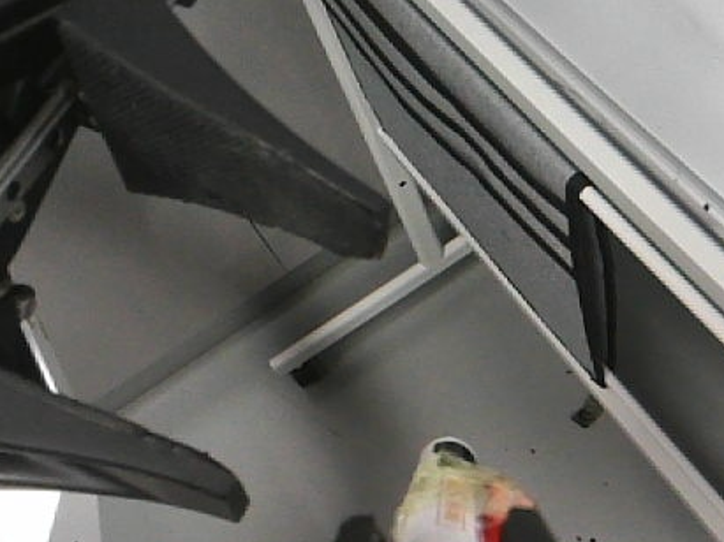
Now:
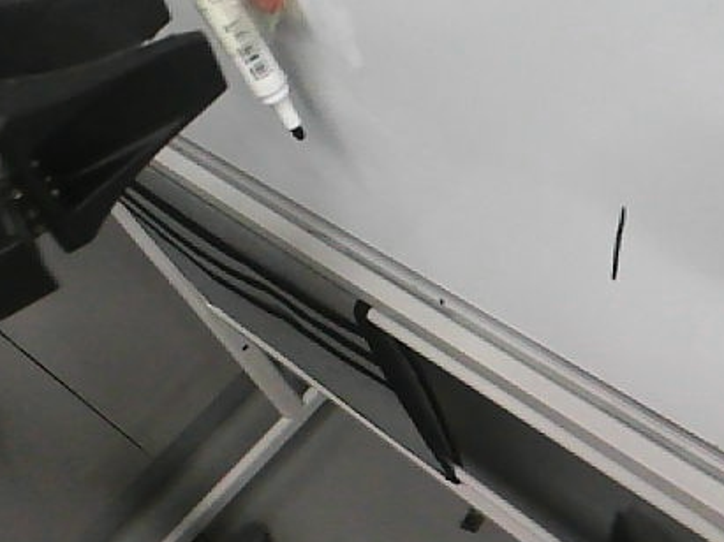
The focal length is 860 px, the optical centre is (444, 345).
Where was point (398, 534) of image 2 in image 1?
[508, 407]
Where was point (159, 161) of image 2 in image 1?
out of view
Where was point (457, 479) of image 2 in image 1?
[604, 383]
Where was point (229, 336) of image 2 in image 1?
[390, 168]
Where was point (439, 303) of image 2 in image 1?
[701, 207]
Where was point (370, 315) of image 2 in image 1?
[584, 193]
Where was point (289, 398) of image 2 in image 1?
[429, 241]
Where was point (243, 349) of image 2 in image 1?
[401, 184]
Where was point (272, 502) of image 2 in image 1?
[391, 342]
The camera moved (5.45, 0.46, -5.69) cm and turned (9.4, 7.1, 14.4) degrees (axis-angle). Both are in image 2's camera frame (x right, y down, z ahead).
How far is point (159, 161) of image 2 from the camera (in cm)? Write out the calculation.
Same point in image 1: out of view, so can't triangulate
Depth ≈ 63.3 cm
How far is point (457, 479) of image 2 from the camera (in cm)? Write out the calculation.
Same point in image 1: (604, 383)
Lens distortion: small
Without the rotation = (604, 383) rotated by (-9.4, -7.1, -14.4) degrees = (520, 495)
Parallax in x = 520 - 457 = 63 px
Pixels from centre = 520 - 444 = 76 px
Depth = (focal length · move right - pixels from centre · move ahead) / parallax = (860 · 5.45 - 76 · (-5.69)) / 63 = (4687 - (-432.44)) / 63 = 5119.44 / 63 = 81.3 cm
